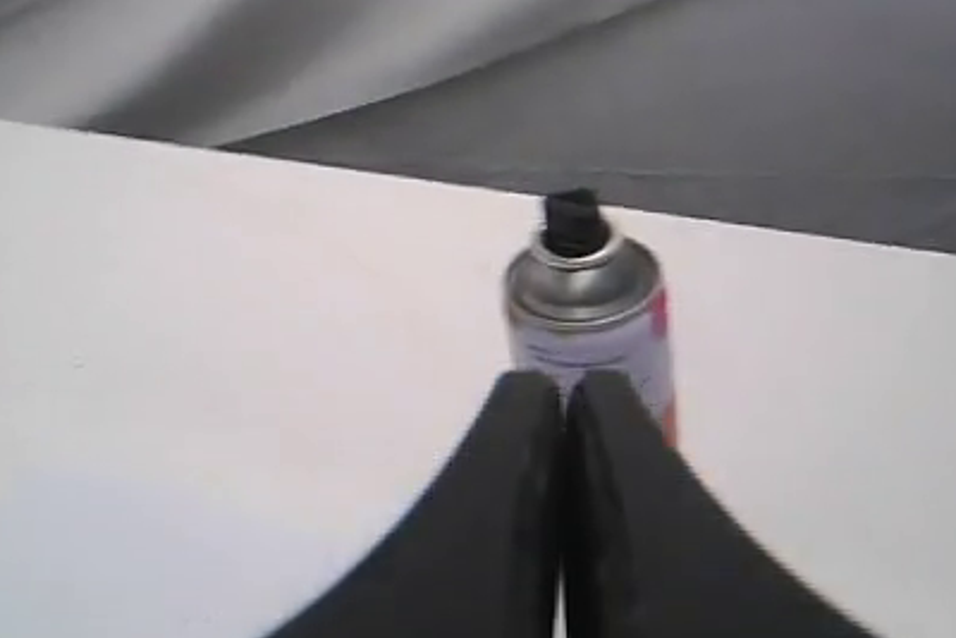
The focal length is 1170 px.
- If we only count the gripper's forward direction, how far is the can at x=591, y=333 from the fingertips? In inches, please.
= 9.9
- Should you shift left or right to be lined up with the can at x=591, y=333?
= right
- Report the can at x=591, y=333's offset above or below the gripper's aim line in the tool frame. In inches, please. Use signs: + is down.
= 4.3
